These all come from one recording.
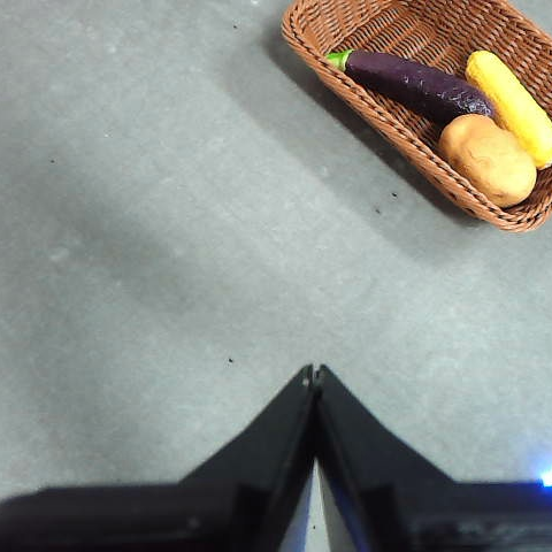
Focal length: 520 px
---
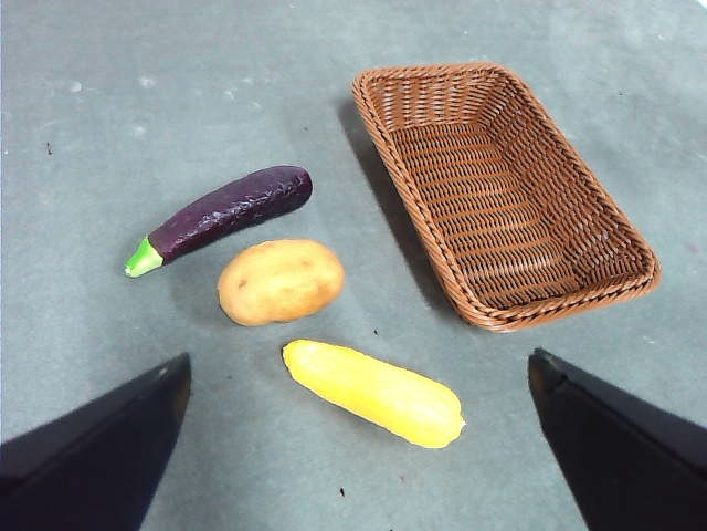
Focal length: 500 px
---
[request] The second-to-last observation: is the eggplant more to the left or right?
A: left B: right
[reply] B
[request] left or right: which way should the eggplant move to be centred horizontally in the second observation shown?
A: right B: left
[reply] A
